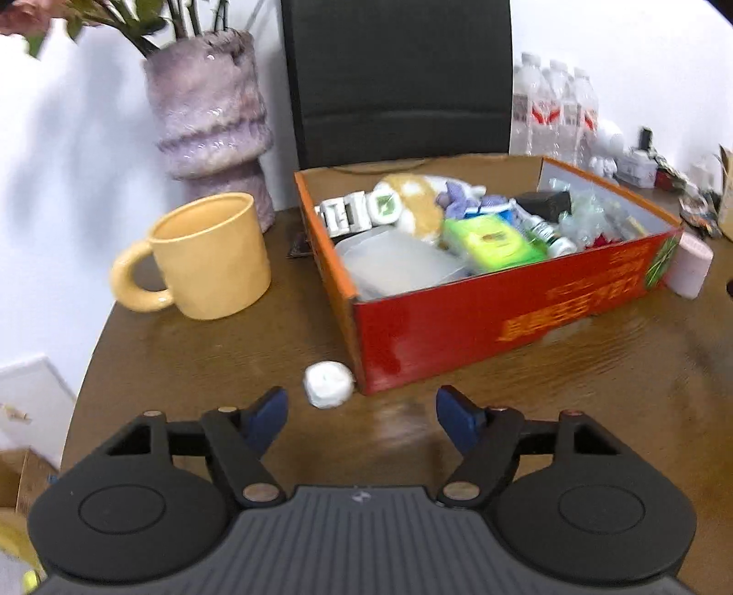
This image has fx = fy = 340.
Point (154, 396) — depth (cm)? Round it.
approximately 20 cm
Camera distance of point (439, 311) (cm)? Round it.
approximately 16 cm
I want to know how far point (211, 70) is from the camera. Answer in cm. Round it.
approximately 24 cm
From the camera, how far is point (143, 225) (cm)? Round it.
approximately 40 cm
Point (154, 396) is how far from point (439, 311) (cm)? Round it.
approximately 19 cm
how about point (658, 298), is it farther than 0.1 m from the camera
yep
